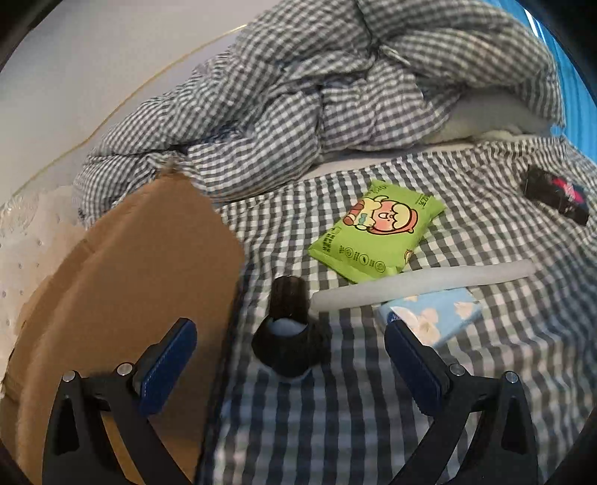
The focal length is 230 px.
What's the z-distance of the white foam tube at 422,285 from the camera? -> 154 millimetres.
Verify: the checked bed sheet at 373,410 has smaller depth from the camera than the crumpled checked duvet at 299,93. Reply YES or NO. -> YES.
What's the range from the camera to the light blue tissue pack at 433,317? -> 137 millimetres.
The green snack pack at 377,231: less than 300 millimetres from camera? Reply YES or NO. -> YES.
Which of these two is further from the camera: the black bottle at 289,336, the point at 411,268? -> The point at 411,268.
